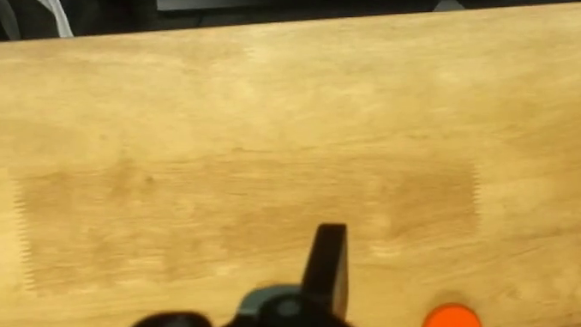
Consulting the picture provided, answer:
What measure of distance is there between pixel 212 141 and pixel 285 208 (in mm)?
60

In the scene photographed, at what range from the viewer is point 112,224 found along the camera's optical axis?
393 mm

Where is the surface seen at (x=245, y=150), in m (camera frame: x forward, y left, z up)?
(0.389, 0.026, 0.008)

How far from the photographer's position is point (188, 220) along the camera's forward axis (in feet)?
1.283

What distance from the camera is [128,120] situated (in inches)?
15.38

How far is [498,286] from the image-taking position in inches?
15.21

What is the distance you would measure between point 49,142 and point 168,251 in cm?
9.2

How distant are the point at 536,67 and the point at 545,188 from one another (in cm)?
7.8

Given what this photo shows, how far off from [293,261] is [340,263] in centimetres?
25.8

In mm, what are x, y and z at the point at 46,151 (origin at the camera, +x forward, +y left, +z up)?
(393, 138, 7)

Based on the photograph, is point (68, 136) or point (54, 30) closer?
point (68, 136)

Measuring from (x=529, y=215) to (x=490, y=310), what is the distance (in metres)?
0.066

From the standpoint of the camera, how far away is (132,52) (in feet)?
1.278

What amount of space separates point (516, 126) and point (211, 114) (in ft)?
0.619

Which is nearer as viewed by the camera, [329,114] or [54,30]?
[329,114]

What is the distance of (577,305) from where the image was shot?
1.263 ft

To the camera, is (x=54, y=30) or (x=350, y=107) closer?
(x=350, y=107)

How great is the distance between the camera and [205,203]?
39.1 cm

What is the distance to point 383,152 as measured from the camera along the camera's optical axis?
0.386 m

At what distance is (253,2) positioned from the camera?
110.4 cm

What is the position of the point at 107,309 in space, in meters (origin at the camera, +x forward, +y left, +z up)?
(0.395, 0.106, -0.087)
